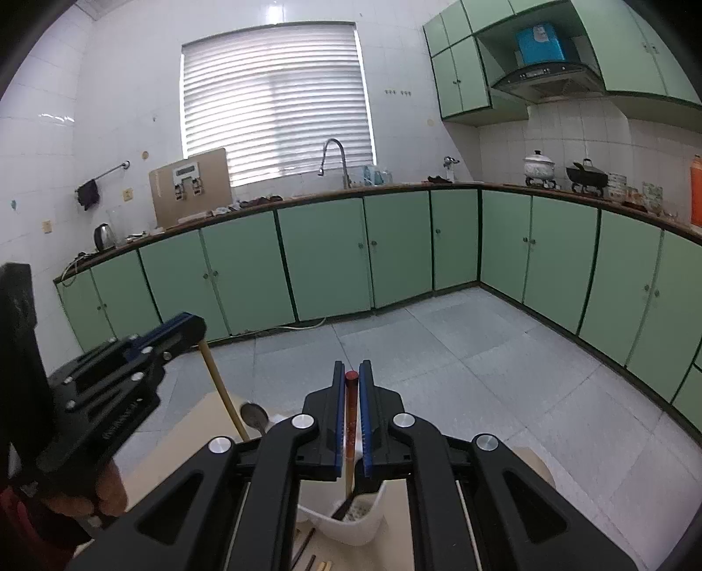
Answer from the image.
camera range to the spot at pixel (x=442, y=352) ... 4.2 feet
range to the spot at pixel (x=220, y=181) ... 4.6 feet
the spot at pixel (x=449, y=83) z distance from camera ... 5.2 feet
the spot at pixel (x=534, y=215) depth (from camera) ... 4.1 feet
depth at the spot at pixel (x=375, y=249) ... 5.1 feet
